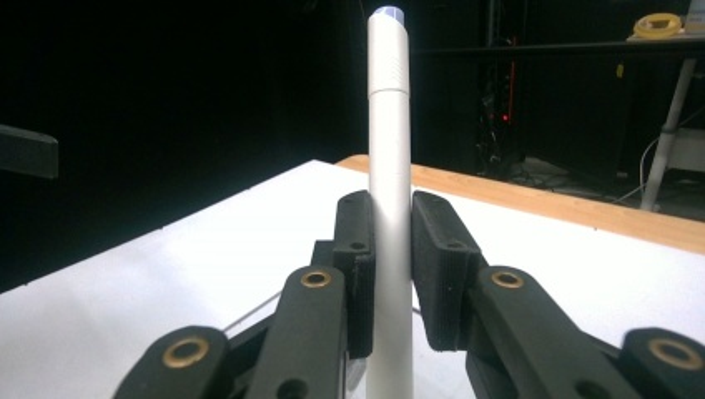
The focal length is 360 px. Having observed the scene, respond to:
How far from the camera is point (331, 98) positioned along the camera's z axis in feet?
4.440

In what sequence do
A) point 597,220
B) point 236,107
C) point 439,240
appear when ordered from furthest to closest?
point 236,107 > point 597,220 > point 439,240

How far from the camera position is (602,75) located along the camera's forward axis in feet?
5.004

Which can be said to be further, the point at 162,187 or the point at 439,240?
the point at 162,187

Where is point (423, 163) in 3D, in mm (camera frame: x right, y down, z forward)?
(346, -173, 1770)

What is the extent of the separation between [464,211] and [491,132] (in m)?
1.629

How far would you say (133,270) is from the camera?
35.7 cm

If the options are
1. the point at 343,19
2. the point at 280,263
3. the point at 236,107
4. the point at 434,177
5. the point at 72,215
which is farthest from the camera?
the point at 343,19

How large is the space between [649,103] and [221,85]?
5.201 ft

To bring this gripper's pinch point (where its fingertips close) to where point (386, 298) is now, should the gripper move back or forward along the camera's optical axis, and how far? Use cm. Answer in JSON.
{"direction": "back", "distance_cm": 2.4}

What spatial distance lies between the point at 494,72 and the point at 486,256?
189.1cm

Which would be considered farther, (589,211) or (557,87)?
(557,87)

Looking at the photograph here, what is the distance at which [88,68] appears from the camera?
76.9 centimetres

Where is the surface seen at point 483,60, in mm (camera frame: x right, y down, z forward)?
(397, -421, 1093)

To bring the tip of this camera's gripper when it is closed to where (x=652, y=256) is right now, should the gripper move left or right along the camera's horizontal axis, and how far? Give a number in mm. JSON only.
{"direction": "right", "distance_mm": 236}

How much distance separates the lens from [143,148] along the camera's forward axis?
0.880 meters

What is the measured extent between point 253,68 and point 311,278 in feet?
3.729

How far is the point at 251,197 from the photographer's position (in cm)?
48.8

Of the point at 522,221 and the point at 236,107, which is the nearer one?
the point at 522,221

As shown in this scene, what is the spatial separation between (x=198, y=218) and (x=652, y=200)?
166.9 centimetres

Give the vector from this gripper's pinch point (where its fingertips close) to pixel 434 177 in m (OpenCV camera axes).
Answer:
(0.111, -0.039, 0.416)

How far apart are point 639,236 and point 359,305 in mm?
387

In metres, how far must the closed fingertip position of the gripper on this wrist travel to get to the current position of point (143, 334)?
0.255

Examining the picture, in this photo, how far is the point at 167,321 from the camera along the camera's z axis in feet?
0.942

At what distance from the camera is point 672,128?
4.257 feet

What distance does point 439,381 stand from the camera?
21.5 cm

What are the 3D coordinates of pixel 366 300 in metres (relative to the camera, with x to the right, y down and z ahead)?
(0.003, 0.019, 0.069)
